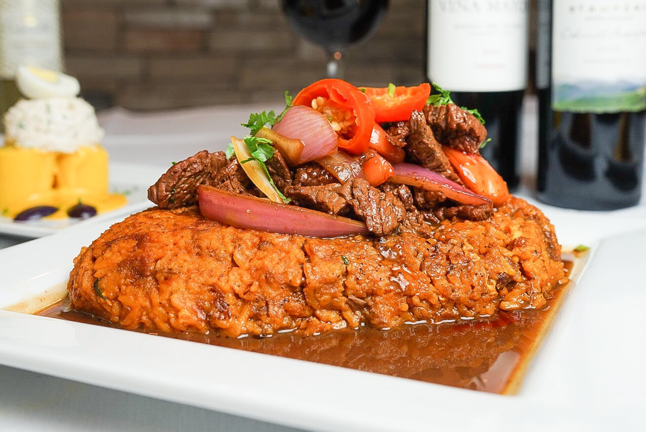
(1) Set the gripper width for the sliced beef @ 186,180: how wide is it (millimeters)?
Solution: The sliced beef @ 186,180: about 19 mm.
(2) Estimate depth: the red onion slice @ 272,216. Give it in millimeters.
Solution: Estimated at 442 mm.
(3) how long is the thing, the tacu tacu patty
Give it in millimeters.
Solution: That's around 193 mm.
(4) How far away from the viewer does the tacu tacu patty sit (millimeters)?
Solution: 427 mm, roughly.
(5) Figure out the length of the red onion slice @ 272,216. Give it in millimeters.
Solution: I make the red onion slice @ 272,216 about 69 mm.
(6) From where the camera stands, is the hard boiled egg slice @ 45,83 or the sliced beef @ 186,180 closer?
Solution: The sliced beef is the nearer one.
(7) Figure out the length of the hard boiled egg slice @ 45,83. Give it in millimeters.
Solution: Looks like 39 mm.
